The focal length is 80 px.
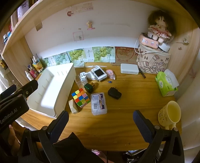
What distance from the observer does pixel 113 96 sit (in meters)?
0.35

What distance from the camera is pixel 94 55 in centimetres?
55.2

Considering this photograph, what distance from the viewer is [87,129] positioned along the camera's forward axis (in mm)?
283

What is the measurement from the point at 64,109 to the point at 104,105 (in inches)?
7.97

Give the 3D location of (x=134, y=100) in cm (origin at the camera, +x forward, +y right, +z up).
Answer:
(33.8, 15.8, -5.7)

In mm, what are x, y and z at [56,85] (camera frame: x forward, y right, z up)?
(451, -297, 19)

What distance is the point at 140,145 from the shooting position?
213 millimetres

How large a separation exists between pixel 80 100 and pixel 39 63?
0.65m

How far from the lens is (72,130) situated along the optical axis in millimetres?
282

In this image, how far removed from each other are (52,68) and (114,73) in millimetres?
427

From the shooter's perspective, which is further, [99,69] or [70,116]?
[99,69]

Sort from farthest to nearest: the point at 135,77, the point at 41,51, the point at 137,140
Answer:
the point at 41,51
the point at 135,77
the point at 137,140

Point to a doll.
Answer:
(158, 29)

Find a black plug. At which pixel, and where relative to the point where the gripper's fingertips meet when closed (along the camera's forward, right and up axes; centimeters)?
[114, 93], offset (21.9, 5.9, 1.4)

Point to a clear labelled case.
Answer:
[98, 103]

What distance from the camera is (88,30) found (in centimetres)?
39.0

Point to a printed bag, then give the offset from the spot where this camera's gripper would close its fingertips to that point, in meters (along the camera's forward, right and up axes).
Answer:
(153, 61), offset (0.231, 0.311, 0.196)

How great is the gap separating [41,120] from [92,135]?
1.008 ft

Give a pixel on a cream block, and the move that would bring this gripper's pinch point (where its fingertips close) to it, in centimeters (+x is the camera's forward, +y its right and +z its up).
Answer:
(73,106), offset (17.6, -11.9, -3.8)

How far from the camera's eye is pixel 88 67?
52.6 cm

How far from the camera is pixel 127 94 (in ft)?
1.19

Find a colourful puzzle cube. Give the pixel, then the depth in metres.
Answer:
(80, 97), 0.315 metres

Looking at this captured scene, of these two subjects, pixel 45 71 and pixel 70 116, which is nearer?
pixel 70 116
